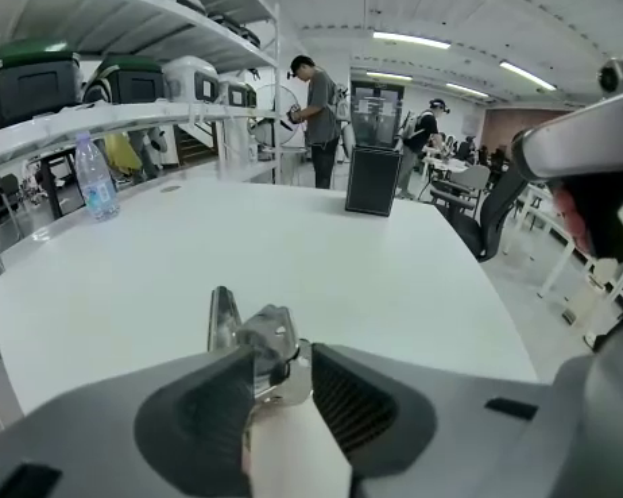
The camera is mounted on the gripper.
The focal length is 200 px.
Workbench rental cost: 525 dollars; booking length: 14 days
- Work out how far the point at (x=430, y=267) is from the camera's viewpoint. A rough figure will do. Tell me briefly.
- 26 cm.
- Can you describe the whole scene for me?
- A gripper holds a shiny metallic object over a white table, with a plastic bottle and a black box-shaped item standing further back. Shelves holding dark bins with green lids run along the left. In the background, two people stand wearing gear on their heads, with chairs and desks to the right.
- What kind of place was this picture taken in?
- It looks like a large indoor workspace with desks, chairs and storage shelving.
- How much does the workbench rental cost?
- 525 dollars
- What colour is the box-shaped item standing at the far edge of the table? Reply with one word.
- Black
